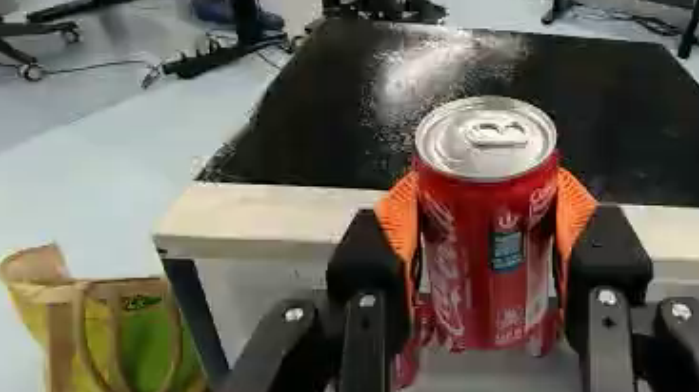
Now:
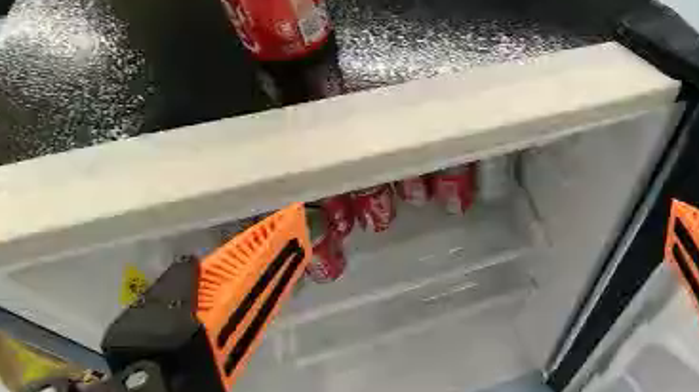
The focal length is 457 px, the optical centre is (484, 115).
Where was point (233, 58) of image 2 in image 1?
hidden
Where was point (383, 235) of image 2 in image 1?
[459, 356]
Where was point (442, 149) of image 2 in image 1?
hidden
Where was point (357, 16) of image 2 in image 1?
hidden
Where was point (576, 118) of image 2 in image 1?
out of view
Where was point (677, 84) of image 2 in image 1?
out of view
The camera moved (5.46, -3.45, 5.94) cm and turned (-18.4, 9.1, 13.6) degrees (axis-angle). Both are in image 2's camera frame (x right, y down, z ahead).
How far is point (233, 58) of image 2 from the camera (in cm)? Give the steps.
Match in image 1: hidden, so can't triangulate
Depth ~ 29.9 cm
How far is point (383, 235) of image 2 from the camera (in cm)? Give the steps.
Match in image 1: (459, 356)
Lens distortion: small
With the camera's turn undone = (459, 356) rotated by (18.4, -9.1, -13.6) degrees = (428, 201)
Shift in x = 428 - 383 = 45 px
Pixels from centre = 428 - 484 = -56 px
Depth = (focal length * move right - pixels from centre * move ahead) / shift = (457 * 5.46 - (-56) * 5.94) / 45 = (2495.22 - (-332.64)) / 45 = 2827.86 / 45 = 62.8 cm
